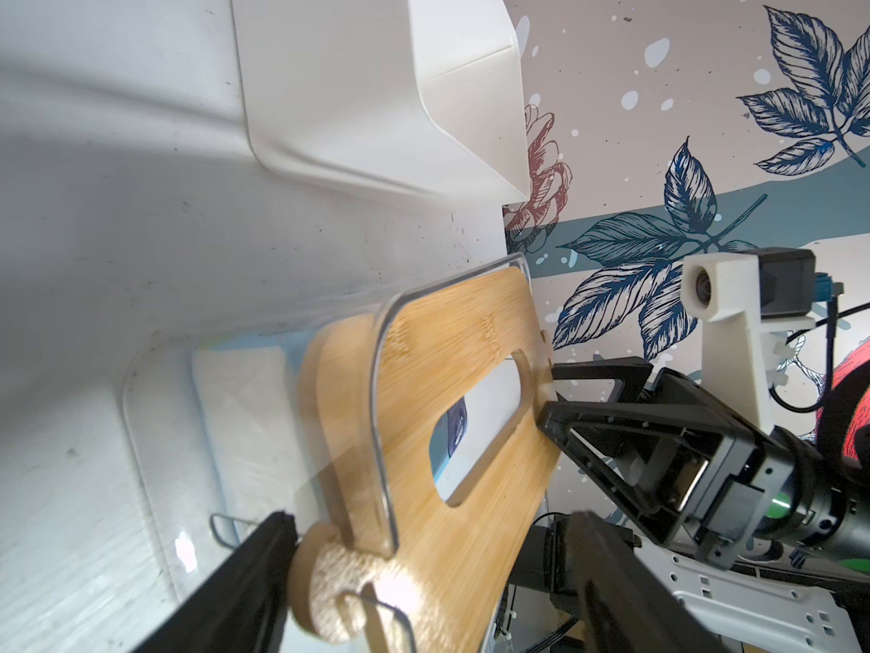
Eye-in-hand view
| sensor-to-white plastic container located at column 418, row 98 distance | 13.6 centimeters |
